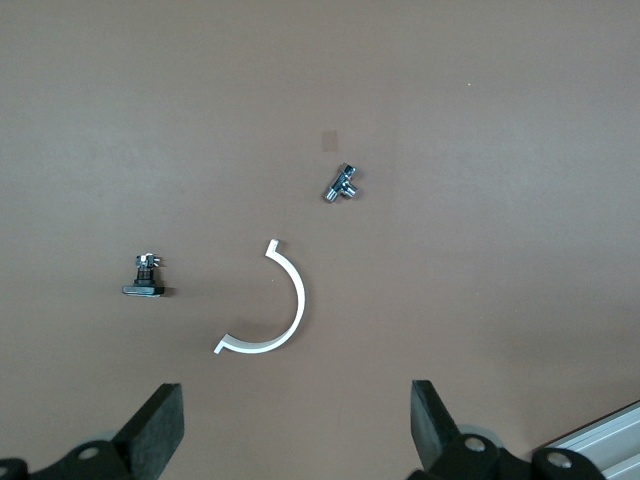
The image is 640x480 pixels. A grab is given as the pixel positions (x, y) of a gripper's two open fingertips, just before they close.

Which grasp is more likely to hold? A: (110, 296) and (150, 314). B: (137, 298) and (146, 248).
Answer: B

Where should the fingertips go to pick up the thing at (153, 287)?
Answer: [[133, 276], [169, 289]]

